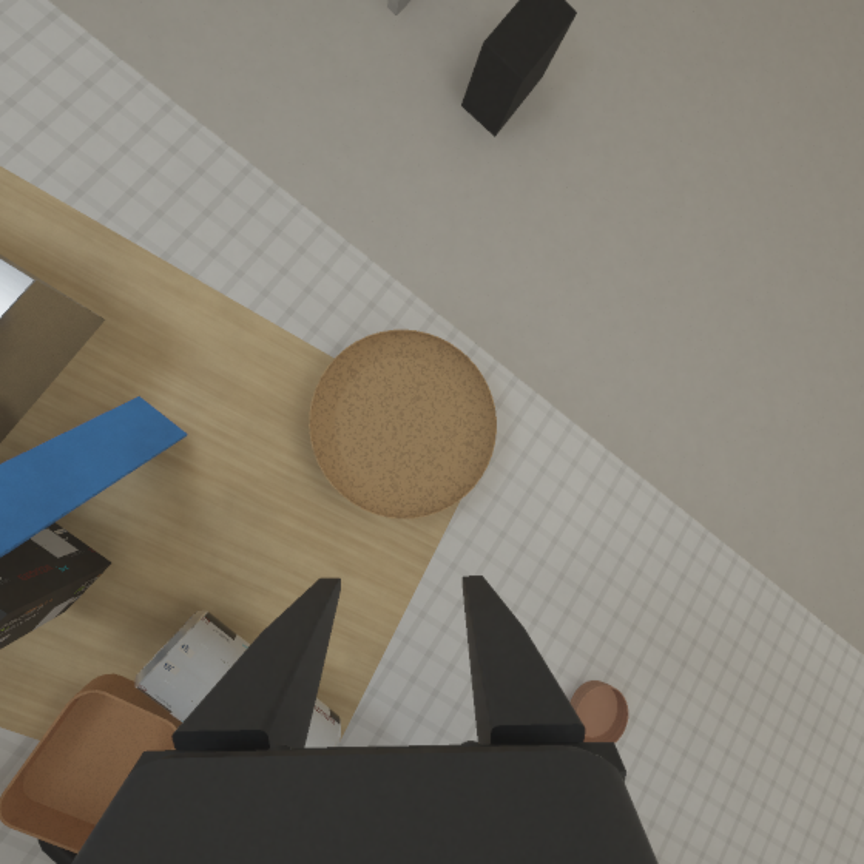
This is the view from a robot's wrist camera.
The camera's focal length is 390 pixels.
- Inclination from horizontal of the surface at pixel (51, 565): 90 deg
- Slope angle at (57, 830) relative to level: 90 deg
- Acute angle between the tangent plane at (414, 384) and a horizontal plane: 0 deg
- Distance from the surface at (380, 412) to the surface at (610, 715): 34.7 centimeters
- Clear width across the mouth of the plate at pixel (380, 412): 14.9 centimeters
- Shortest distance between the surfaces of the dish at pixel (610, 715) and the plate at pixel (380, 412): 20.9 centimeters
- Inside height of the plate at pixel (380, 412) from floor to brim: 1.7 centimeters
